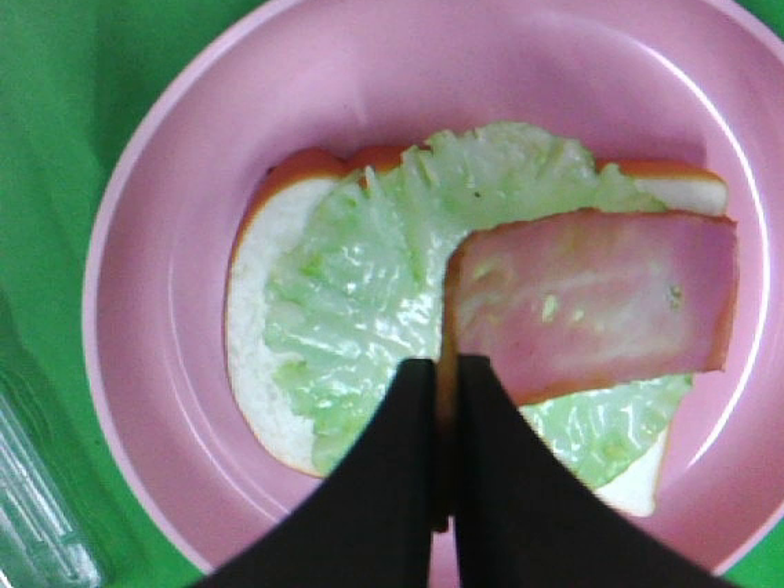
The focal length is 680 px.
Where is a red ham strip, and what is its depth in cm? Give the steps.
Location: (587, 298)
Edges: (577, 212), (608, 386)
Size in the image = √((608 − 577)² + (386 − 212)²) = 177 px
Physical size ≈ 4.5 cm
Distance = focal length × physical size / size in the image = 680 × 4.5 / 177 = 17.3 cm
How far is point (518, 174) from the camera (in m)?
0.171
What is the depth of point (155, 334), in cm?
18.4
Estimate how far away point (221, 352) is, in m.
0.197
